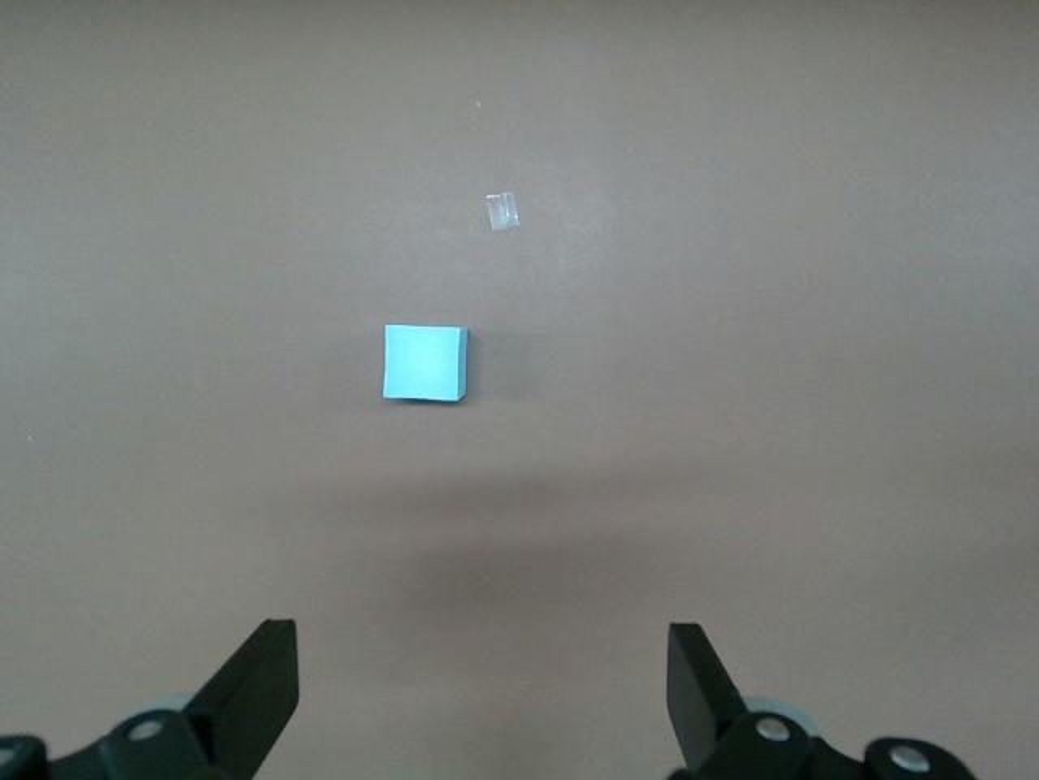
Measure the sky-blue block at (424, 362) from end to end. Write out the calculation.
True size ≈ 6.6 cm
Opposite edges: (386, 361), (465, 364)
Size in the image = √((465 - 386)² + (364 - 361)²) = 79 px
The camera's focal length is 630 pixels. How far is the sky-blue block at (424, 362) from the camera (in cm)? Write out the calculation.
Depth = focal length · true size / size in the image = 630 · 6.6 / 79 = 52.6 cm
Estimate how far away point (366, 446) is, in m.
0.58
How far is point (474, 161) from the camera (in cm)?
54.8
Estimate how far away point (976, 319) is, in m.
0.57
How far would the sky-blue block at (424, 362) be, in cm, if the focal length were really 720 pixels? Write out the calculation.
Depth = focal length · true size / size in the image = 720 · 6.6 / 79 = 60.2 cm
